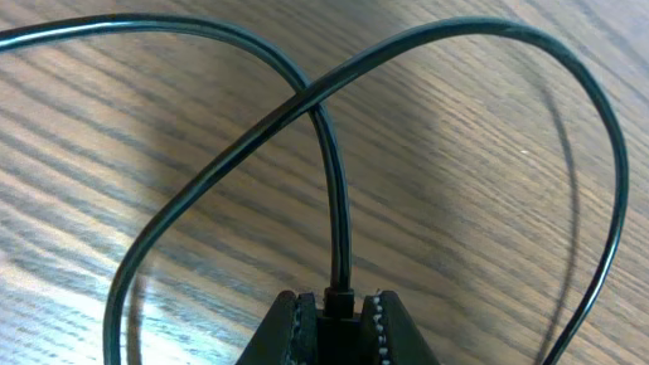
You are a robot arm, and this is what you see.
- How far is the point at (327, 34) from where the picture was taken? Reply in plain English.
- Seen from the camera, the point at (327, 34) lies at a depth of 17.3 cm.
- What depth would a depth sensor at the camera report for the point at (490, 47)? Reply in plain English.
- The point at (490, 47) has a depth from the camera of 19.7 cm.
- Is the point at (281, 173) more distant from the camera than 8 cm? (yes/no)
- Yes.
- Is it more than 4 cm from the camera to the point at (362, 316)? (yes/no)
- Yes.
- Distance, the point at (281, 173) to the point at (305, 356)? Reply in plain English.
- The real-world distance between the point at (281, 173) and the point at (305, 356) is approximately 10.2 cm.
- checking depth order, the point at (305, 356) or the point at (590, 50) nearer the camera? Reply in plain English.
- Of the point at (590, 50) and the point at (305, 356), the one nearer the lens is the point at (305, 356).
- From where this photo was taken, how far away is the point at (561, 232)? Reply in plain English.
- The depth of the point at (561, 232) is 20.2 cm.
